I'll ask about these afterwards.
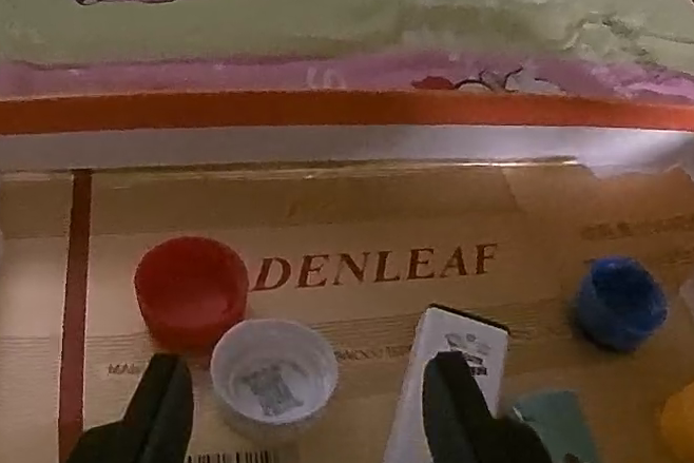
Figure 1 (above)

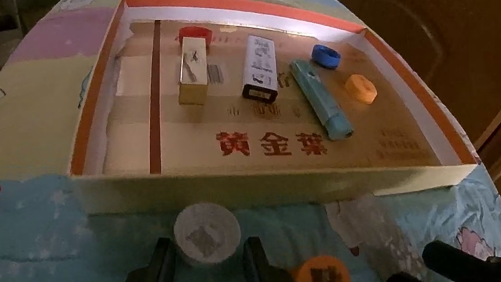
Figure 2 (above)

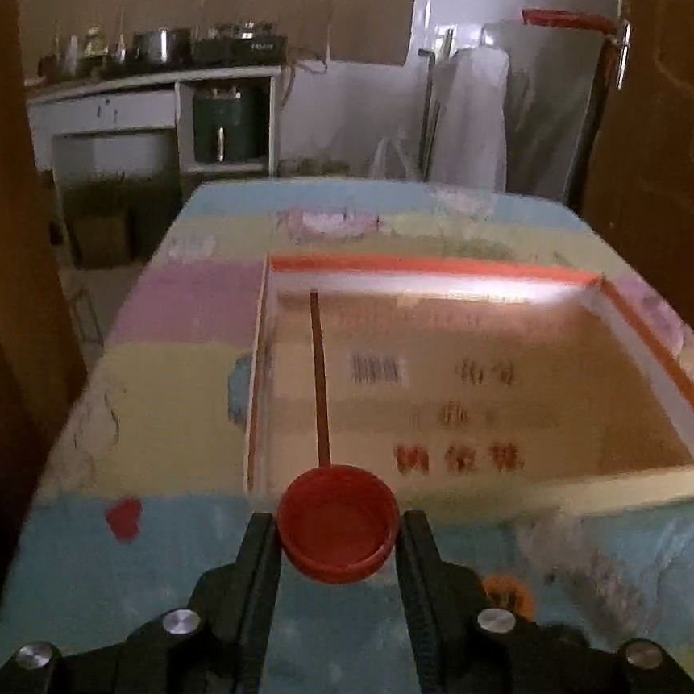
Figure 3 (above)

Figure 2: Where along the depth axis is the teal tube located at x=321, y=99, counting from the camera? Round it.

Maybe 8 inches.

